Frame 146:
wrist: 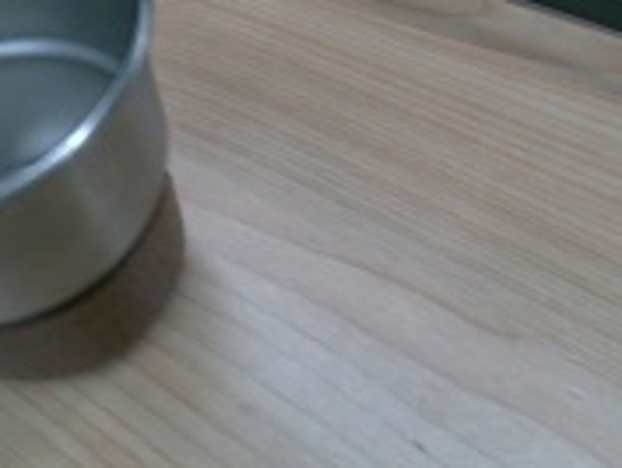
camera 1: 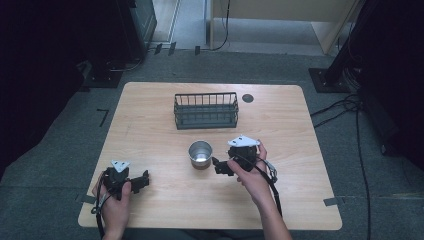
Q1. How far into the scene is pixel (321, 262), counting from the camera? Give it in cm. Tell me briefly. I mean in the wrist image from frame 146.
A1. 19.2 centimeters or so.

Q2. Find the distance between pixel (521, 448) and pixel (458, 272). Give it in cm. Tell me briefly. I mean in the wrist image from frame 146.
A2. That's roughly 4.2 centimeters.

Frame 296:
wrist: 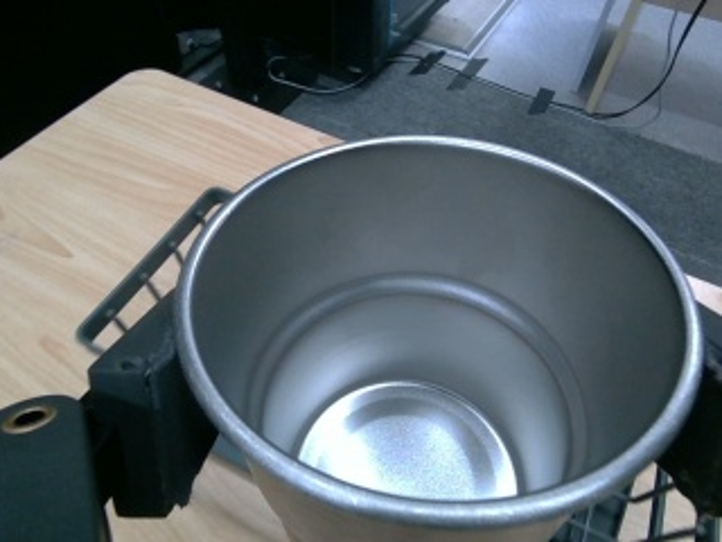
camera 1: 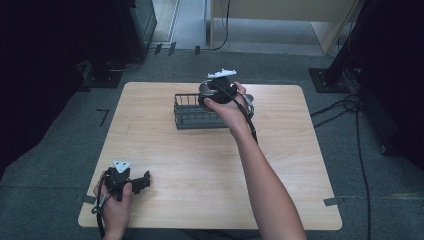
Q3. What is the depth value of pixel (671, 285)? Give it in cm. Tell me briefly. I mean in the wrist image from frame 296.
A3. Approximately 6.8 centimeters.

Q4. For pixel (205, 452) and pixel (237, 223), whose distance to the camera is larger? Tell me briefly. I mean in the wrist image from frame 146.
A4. Pixel (237, 223), I'd say.

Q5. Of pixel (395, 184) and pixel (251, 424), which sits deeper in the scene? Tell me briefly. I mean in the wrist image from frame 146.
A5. Pixel (395, 184) is further.

